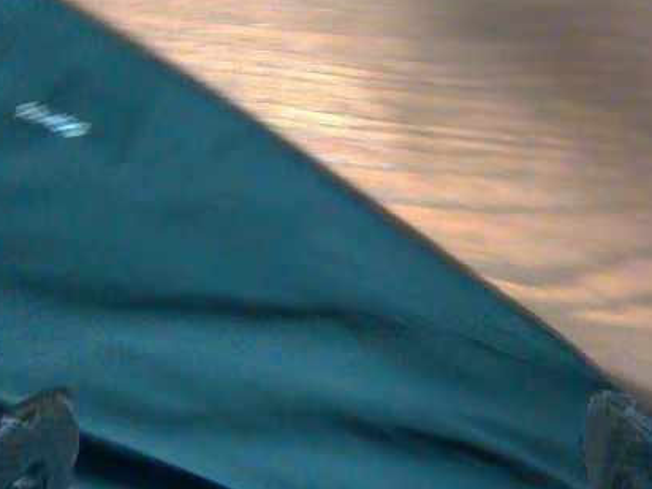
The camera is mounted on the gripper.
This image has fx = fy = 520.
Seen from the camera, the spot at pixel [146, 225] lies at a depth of 27 cm.
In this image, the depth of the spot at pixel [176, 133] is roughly 27 cm.
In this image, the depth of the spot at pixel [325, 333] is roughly 27 cm.
